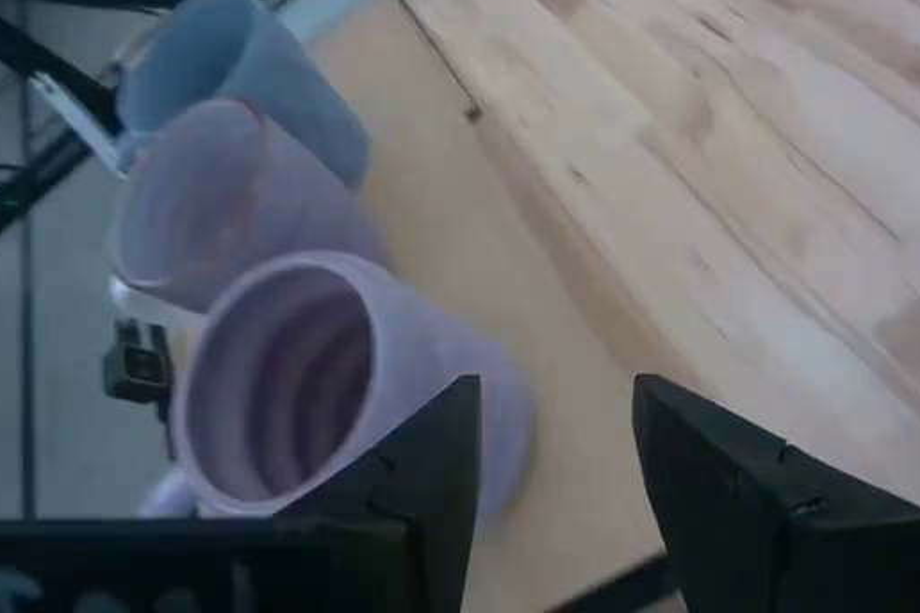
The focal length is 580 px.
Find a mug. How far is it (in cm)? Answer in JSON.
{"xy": [205, 61], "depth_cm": 30.1}
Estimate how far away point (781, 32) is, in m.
0.429
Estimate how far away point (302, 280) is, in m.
0.183
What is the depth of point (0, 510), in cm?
203.6
